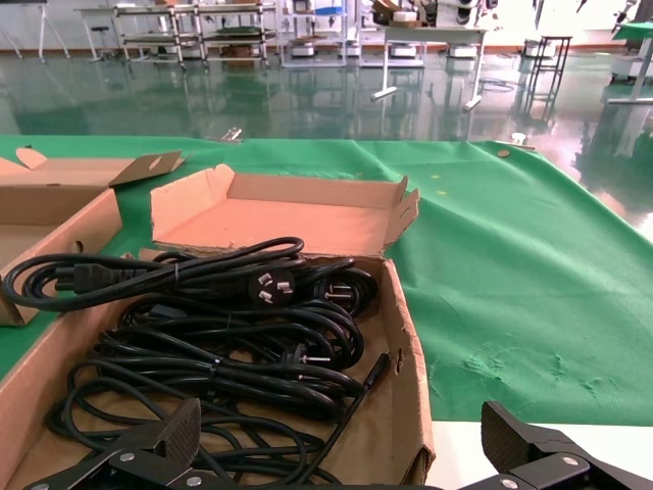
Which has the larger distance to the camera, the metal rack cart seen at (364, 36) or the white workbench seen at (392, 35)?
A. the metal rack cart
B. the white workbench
A
